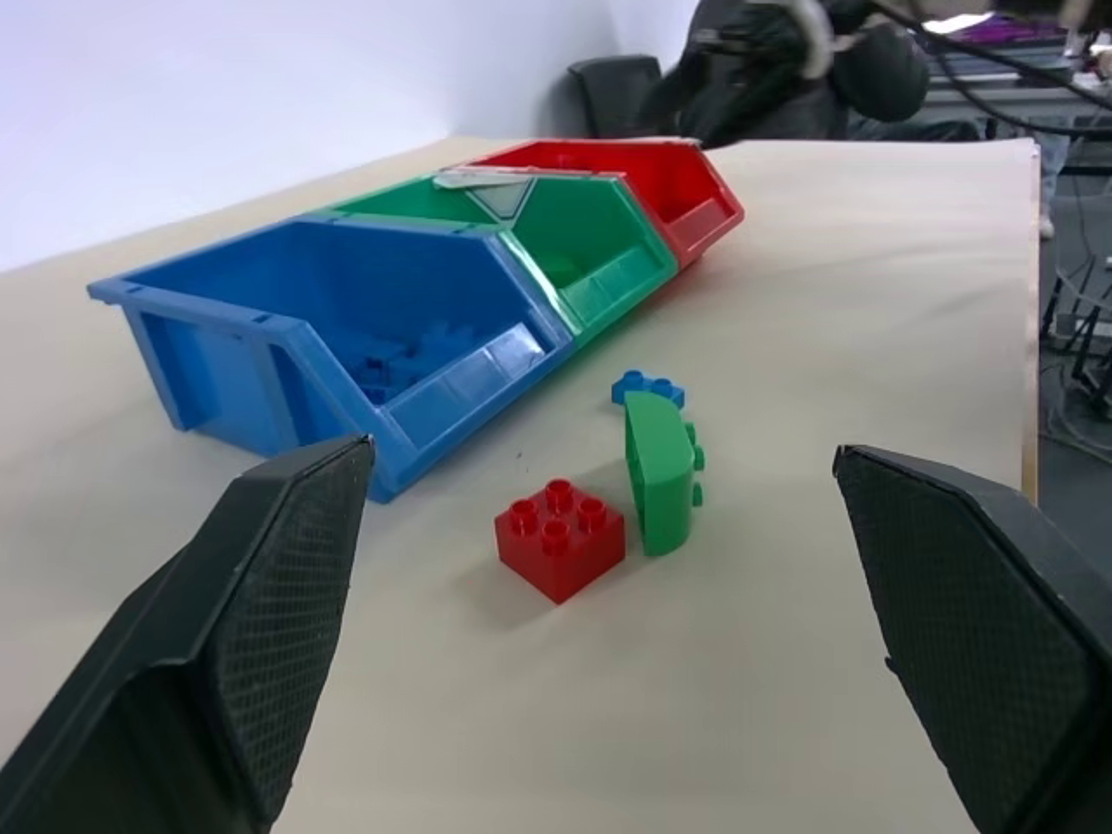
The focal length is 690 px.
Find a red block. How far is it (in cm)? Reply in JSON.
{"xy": [558, 537], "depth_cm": 21.0}
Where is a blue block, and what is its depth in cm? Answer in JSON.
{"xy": [275, 334], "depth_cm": 23.9}
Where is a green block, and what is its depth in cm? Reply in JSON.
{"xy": [666, 459], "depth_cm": 22.9}
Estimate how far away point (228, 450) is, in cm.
32.2
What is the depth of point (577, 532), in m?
0.219
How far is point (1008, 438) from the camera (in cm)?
26.6
